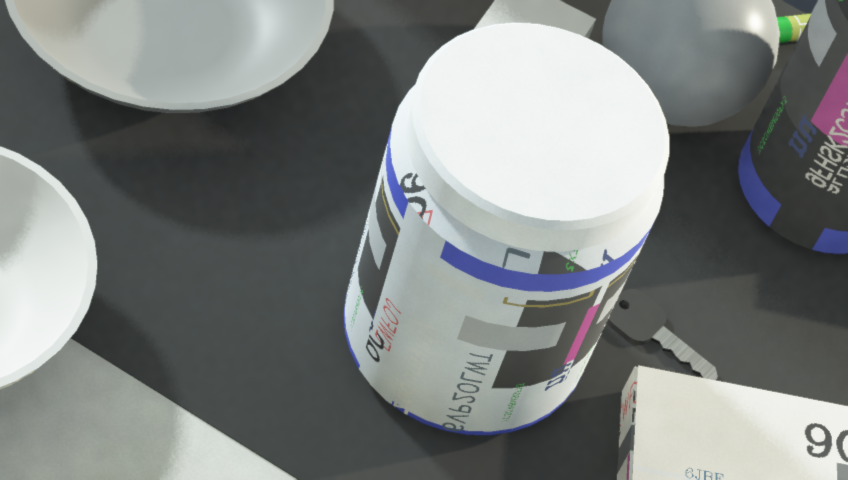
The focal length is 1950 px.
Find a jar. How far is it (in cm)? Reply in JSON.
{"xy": [503, 226], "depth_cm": 56.9}
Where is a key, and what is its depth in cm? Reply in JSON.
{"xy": [651, 327], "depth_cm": 69.9}
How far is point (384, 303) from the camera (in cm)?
62.7
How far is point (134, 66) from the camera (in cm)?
72.4
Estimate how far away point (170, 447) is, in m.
0.640
